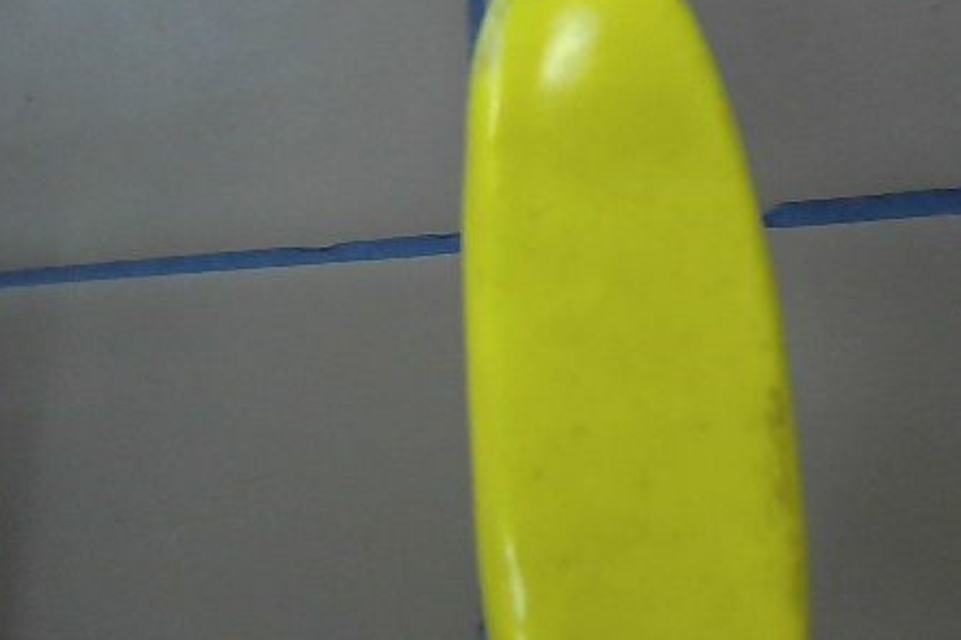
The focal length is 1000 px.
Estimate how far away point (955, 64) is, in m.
0.38
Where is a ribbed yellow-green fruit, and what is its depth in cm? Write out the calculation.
Location: (632, 413)
Edge pixels: (470, 386), (784, 366)
Apparent size = √((784 - 470)² + (386 - 366)²) = 315 px
Real size ≈ 3.8 cm
Distance = focal length × real size / apparent size = 1000 × 3.8 / 315 = 12.1 cm
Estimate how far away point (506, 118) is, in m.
0.12
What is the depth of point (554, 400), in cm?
11.7
